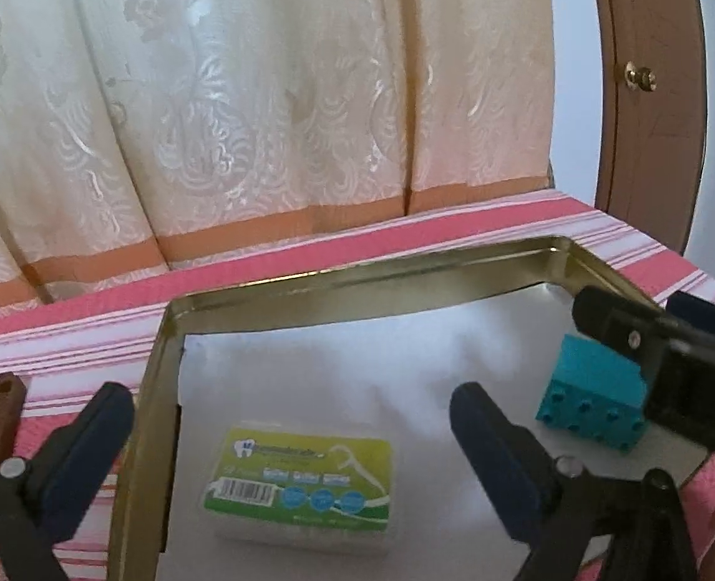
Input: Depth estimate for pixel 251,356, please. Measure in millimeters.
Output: It's roughly 227 millimeters from the lens.
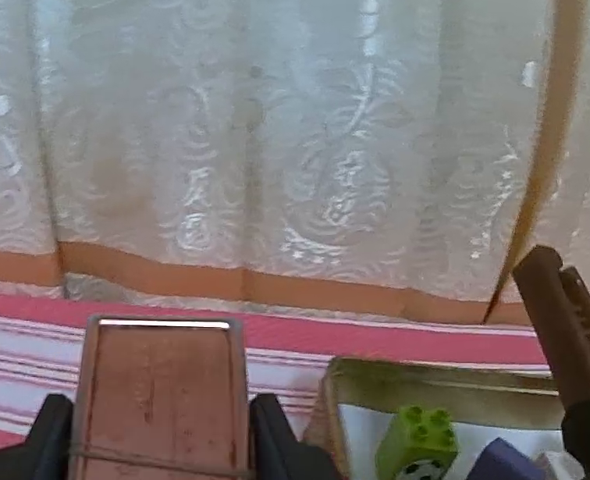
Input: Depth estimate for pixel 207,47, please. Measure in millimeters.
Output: It's roughly 310 millimeters from the lens.
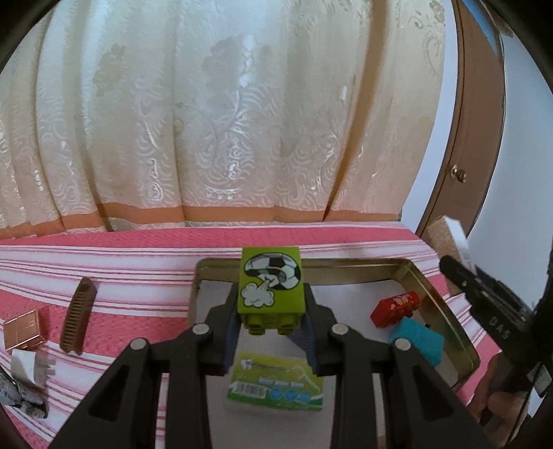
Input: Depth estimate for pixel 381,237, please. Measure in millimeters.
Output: It's roughly 416 millimeters from the lens.
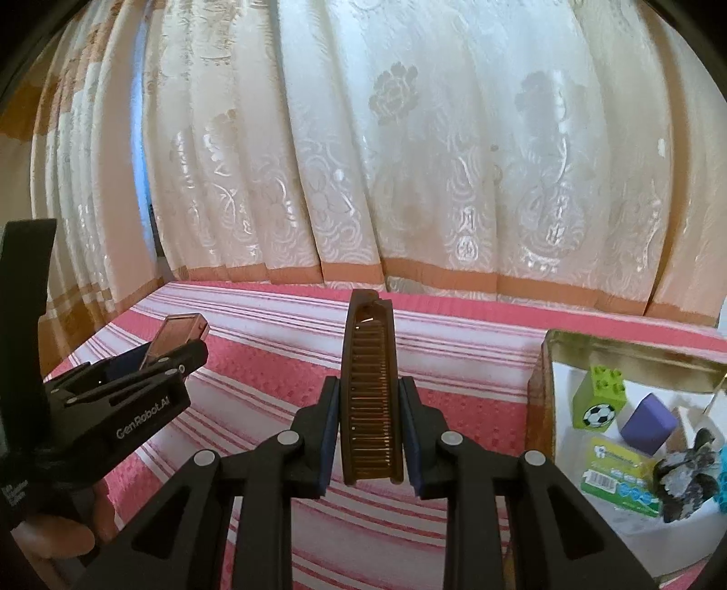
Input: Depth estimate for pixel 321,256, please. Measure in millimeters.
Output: It's roughly 385 millimeters from the lens.
